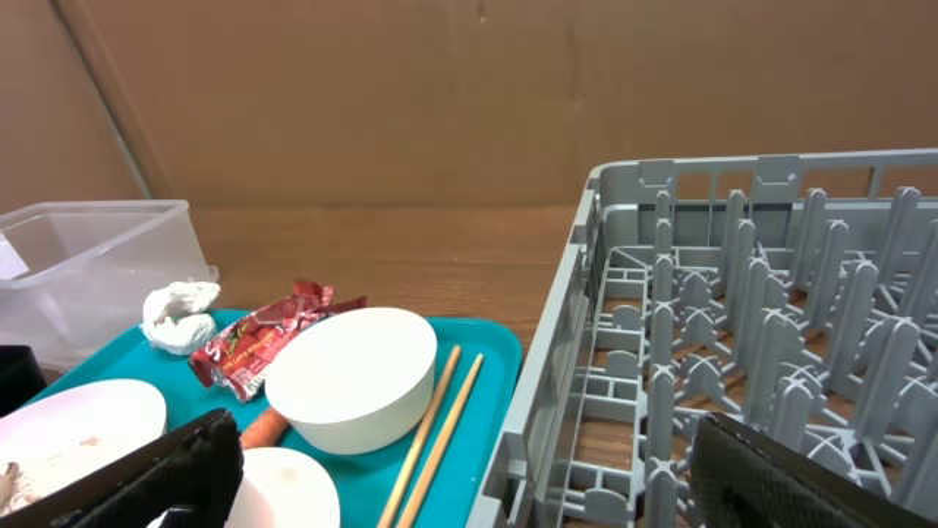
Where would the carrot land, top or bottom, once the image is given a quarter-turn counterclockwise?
bottom
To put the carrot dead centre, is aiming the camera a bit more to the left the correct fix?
yes
